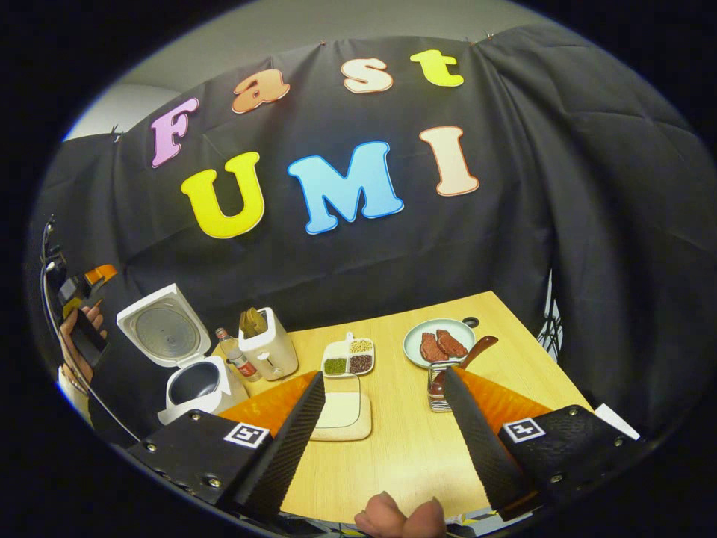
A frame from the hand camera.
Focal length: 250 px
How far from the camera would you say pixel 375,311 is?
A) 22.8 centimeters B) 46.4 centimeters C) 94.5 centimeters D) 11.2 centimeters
C) 94.5 centimeters
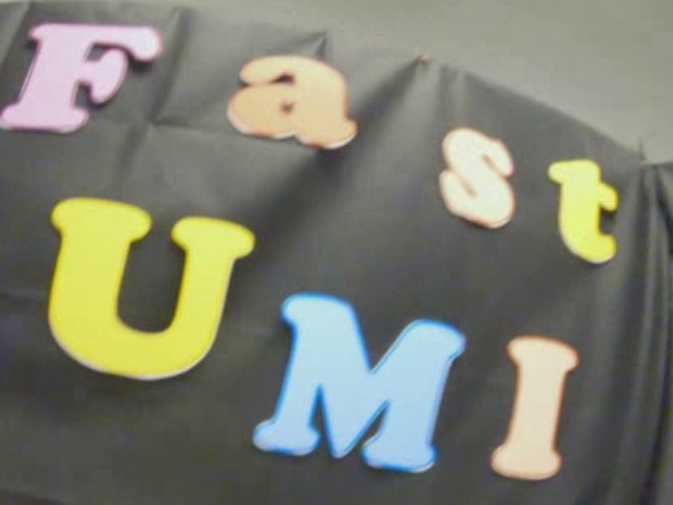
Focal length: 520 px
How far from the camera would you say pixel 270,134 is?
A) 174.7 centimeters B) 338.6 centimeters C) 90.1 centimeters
C) 90.1 centimeters
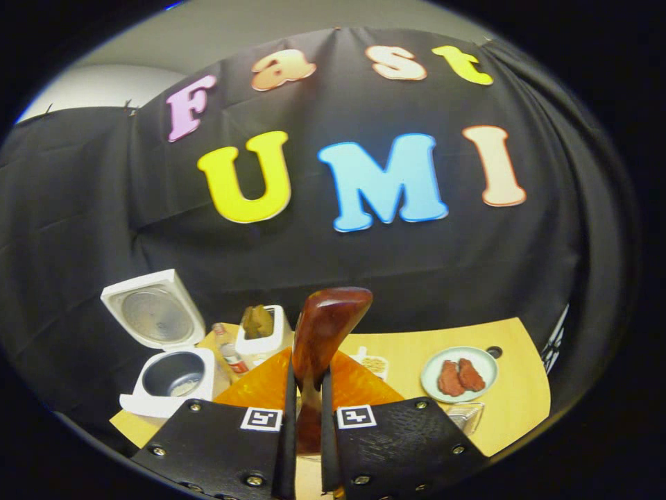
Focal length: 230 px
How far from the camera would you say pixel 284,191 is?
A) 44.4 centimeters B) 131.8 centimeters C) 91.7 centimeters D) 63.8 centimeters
D) 63.8 centimeters
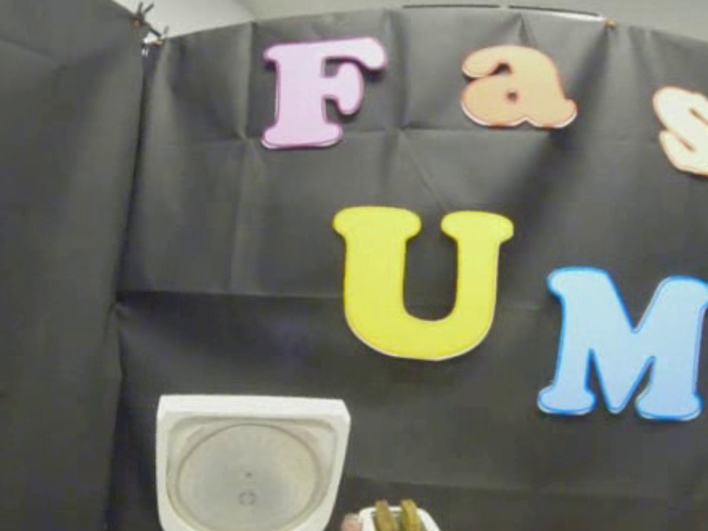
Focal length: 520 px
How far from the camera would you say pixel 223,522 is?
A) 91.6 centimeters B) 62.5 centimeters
B) 62.5 centimeters
